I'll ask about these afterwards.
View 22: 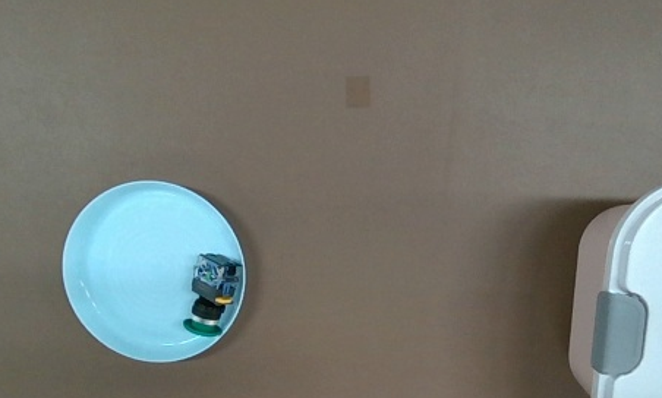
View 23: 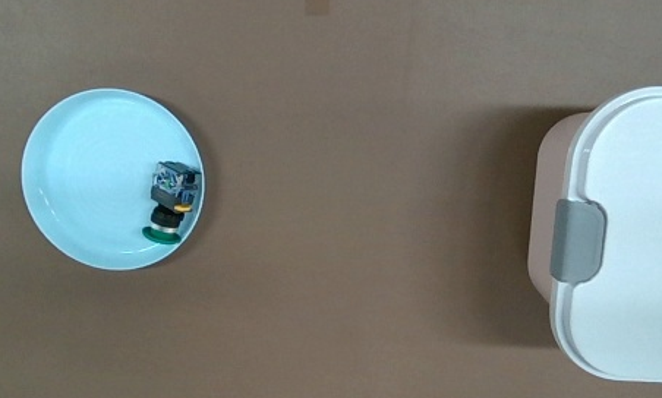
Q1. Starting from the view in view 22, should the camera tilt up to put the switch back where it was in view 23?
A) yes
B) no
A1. B)

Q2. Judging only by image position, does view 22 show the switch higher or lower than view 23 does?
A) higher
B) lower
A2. B)

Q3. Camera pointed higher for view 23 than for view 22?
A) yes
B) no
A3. B)

